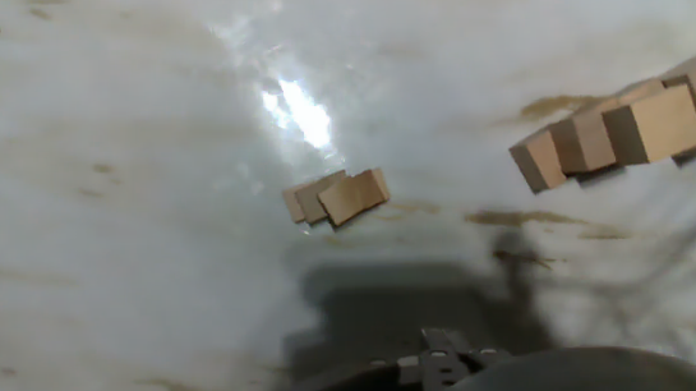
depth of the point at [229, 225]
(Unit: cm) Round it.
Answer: 35 centimetres.
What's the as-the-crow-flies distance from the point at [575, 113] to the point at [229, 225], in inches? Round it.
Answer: 8 inches.
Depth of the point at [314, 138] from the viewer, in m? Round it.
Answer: 0.36 metres.
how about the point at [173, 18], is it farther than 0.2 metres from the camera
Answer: Yep.
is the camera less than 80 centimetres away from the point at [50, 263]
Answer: Yep.
